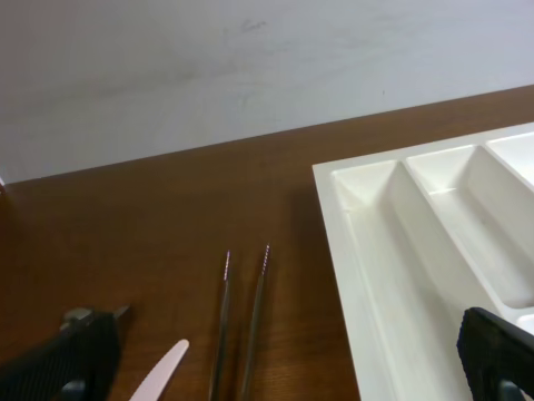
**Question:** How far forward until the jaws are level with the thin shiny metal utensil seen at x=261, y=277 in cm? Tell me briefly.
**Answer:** 20.1 centimeters from the fingertips.

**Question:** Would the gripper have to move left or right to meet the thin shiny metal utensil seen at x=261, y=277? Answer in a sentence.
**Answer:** For the thin shiny metal utensil seen at x=261, y=277, it's left.

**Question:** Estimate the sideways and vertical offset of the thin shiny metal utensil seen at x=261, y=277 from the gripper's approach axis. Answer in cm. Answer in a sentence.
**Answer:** The in-plane displacement from the gripper axis to the thin shiny metal utensil seen at x=261, y=277 amounts to 2.7 centimeters left and 14.1 centimeters down.

